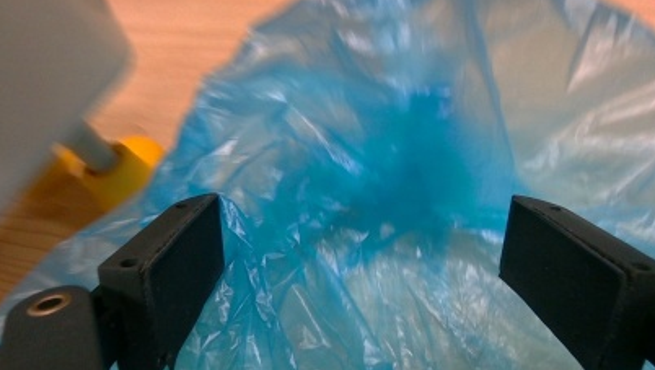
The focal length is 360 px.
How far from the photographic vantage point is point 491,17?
0.22m

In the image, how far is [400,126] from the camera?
0.17 metres

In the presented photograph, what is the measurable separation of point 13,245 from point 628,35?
34.4cm

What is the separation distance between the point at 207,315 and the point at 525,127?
0.544 feet

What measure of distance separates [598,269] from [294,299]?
0.10 m

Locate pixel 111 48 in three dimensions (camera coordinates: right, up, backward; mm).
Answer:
(-68, 43, -112)

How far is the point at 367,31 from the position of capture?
9.13 inches

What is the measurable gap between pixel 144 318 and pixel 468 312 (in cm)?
10.6

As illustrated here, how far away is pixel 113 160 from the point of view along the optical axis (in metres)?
0.16

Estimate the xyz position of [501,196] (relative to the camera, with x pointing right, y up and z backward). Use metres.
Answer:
(0.074, -0.005, -0.150)

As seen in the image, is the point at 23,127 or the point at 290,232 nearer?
the point at 23,127

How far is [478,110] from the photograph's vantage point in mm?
179

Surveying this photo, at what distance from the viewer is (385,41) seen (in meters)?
0.22

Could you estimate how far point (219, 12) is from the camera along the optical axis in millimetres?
280

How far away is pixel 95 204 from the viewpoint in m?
0.18

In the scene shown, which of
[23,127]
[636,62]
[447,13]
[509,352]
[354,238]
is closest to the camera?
[23,127]

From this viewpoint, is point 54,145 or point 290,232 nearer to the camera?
point 54,145

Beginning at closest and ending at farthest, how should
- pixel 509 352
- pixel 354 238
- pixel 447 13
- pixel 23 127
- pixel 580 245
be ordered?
pixel 580 245 → pixel 23 127 → pixel 509 352 → pixel 354 238 → pixel 447 13

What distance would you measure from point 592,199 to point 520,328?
2.57 inches

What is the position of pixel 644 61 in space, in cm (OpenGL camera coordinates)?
(16.7, 6.5, -18.4)

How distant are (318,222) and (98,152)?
97 mm

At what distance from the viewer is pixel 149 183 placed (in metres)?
0.17
